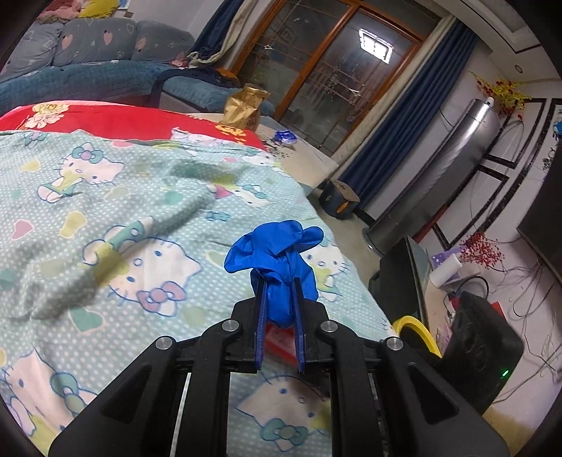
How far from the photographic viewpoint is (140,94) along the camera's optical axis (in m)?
1.258

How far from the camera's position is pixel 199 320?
0.162 metres

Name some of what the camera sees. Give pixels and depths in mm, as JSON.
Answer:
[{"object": "cartoon-print blanket", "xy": [105, 211], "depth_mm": 161}, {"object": "blue wrapper", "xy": [286, 136], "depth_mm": 1167}, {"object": "crumpled blue glove", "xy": [278, 253], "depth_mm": 127}, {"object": "gold bag", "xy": [243, 104], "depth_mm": 818}]

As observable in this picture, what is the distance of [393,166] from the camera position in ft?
5.738

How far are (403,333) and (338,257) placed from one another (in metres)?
0.331

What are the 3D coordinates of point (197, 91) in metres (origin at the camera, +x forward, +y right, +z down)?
(1.297, -0.617, -1.056)

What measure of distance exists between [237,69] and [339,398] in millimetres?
2859

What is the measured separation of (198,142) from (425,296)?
0.993 metres

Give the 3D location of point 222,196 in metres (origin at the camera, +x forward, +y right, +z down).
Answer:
(0.266, -0.073, -0.044)

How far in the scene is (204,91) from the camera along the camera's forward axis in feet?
4.252

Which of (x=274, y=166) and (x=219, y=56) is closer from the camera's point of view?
(x=274, y=166)

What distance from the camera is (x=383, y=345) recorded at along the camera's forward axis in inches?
2.56

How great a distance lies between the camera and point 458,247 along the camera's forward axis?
1.052 meters

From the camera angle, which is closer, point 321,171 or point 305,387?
point 305,387

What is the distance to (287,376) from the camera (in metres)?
0.159

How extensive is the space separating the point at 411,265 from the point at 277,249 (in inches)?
44.51

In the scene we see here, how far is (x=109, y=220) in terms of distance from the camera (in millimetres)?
158

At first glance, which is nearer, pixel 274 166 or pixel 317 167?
pixel 274 166
